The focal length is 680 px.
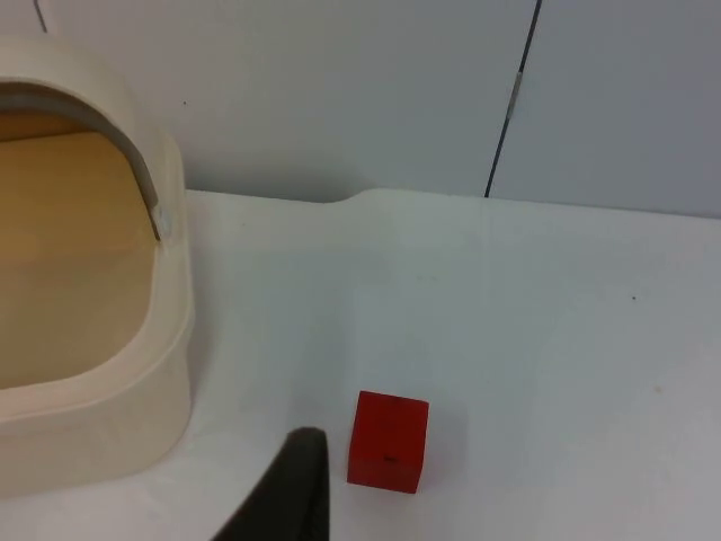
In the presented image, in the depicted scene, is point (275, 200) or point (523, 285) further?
point (275, 200)

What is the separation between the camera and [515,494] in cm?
49.8

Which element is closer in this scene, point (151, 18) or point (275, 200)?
point (151, 18)

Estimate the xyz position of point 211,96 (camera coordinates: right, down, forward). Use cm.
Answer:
(-13.2, -17.3, 61.7)

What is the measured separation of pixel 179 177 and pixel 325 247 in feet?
0.608

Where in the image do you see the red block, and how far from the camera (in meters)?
(389, 441), 0.463 meters

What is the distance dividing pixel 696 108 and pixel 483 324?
255 millimetres

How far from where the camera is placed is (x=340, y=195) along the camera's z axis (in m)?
0.705

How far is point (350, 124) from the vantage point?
0.630 m

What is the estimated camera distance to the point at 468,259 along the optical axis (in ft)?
2.093

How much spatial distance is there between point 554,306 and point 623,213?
0.150m

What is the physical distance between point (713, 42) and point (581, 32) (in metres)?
0.101

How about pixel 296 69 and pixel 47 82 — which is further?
pixel 296 69

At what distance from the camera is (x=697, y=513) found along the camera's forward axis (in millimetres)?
496

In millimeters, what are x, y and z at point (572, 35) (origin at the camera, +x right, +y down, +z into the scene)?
(166, -198, 539)

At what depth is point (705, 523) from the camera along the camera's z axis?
491 millimetres

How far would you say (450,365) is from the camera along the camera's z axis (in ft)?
1.849

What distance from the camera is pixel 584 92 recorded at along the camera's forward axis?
1.906 ft
